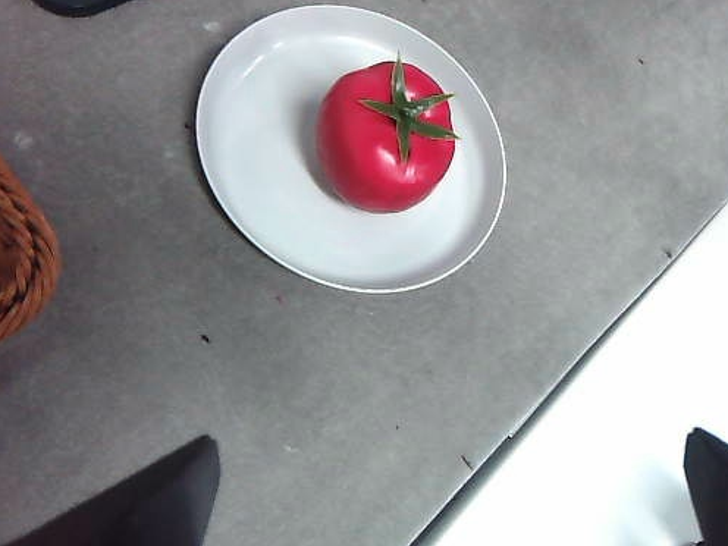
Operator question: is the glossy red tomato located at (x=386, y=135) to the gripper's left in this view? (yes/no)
yes
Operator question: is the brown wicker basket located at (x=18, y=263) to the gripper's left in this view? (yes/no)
yes
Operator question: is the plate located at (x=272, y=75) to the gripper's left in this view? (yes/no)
yes
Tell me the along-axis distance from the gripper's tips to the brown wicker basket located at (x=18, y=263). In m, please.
0.150 m
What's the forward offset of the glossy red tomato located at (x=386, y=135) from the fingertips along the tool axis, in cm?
26.2 cm
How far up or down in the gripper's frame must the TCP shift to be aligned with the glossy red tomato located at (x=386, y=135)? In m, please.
0.023 m up
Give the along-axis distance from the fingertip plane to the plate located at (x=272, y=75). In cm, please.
31.7 cm
